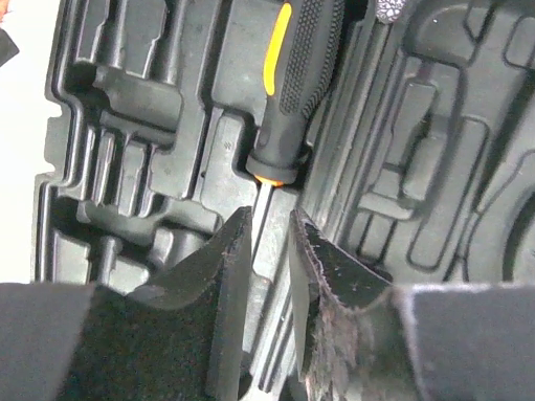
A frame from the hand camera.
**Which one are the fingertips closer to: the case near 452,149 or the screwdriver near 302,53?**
screwdriver

